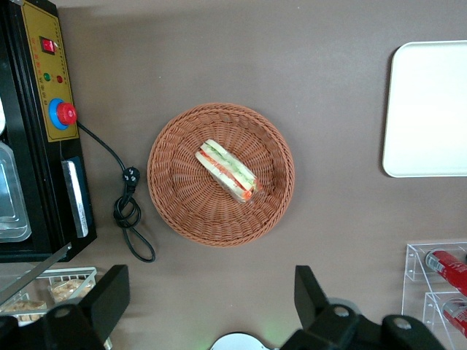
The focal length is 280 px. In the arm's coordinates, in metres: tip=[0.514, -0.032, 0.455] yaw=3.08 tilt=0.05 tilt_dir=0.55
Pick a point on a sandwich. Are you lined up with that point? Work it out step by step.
Sandwich: pixel (227, 171)
Spot straight below the gripper: (236, 169)
Offset right in the picture ≈ -0.017 m
Offset up in the picture ≈ -0.005 m
Picture right, in the arm's axes = (cos(yaw), sin(yaw)) = (cos(3.08), sin(3.08)) = (-0.998, 0.062)
Picture up, in the arm's axes = (-sin(yaw), cos(yaw)) = (-0.062, -0.998)
Move = offset right × picture right + offset up × picture up = -0.017 × (-0.998, 0.062) + (-0.005) × (-0.062, -0.998) = (0.017, 0.004) m
Goal = tip + move = (0.514, -0.032) + (0.017, 0.004) = (0.531, -0.028) m
Length of the move = √(0.017² + 0.004²) = 0.017 m
Lined up (within 0.02 m)? 0.017 < 0.02, so yes
